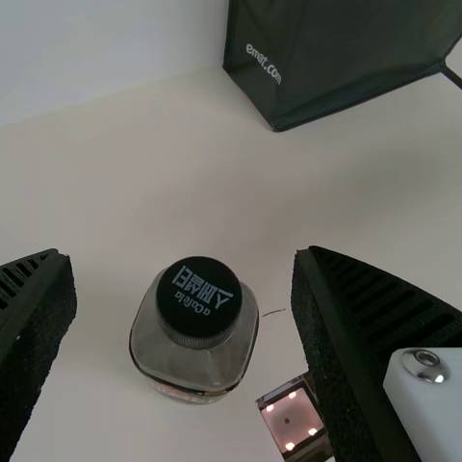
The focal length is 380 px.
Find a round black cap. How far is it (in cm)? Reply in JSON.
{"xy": [199, 297], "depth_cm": 16.6}
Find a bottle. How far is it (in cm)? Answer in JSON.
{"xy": [194, 327], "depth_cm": 16.0}
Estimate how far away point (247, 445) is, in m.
0.281
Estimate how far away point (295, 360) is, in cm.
31.4
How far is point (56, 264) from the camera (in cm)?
11.1
